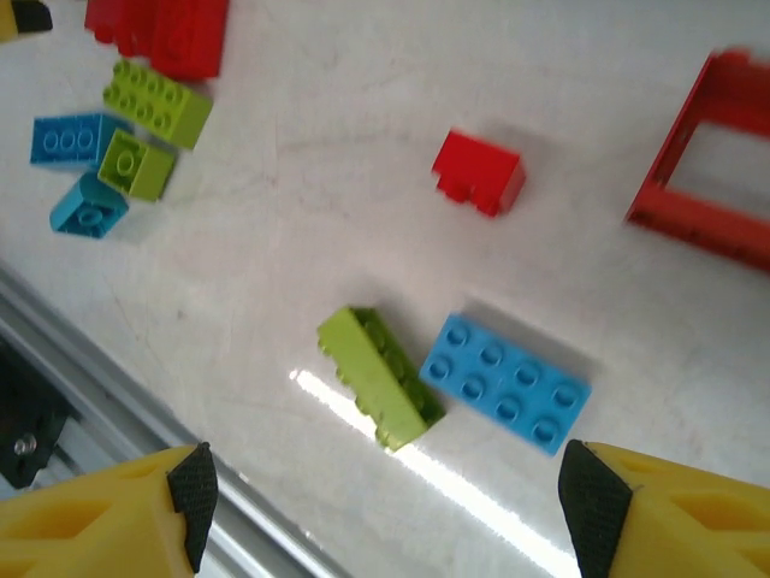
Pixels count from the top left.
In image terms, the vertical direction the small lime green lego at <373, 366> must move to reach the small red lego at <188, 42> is up.
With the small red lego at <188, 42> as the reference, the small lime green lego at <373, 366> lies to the right in the picture.
